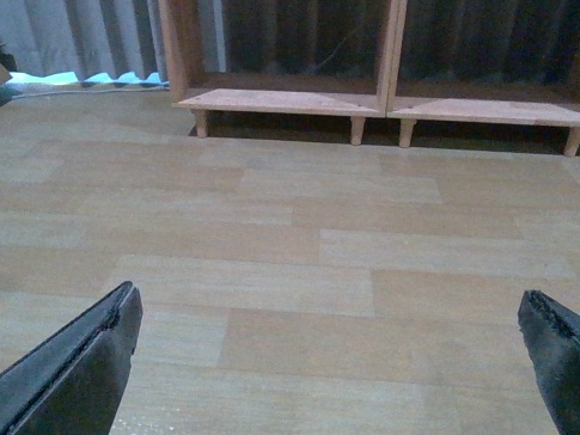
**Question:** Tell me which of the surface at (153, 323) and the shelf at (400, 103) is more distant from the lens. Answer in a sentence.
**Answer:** When the surface at (153, 323) and the shelf at (400, 103) are compared by camera distance, the farther is the shelf at (400, 103).

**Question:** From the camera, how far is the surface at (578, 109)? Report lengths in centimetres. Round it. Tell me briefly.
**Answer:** The surface at (578, 109) sits 135 cm from the camera.

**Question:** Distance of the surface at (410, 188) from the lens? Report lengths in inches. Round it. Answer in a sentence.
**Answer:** From the viewpoint of this photo, the surface at (410, 188) is 45 in away.

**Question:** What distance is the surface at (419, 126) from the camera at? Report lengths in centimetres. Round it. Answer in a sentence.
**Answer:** Along the camera's viewing axis, the surface at (419, 126) is 146 cm out.

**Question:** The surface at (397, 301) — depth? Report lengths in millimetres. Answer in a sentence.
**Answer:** From the lens, the surface at (397, 301) is about 836 mm away.

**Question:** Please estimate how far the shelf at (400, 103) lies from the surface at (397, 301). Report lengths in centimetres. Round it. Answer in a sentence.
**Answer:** The Euclidean distance from the shelf at (400, 103) to the surface at (397, 301) measures 72 cm.

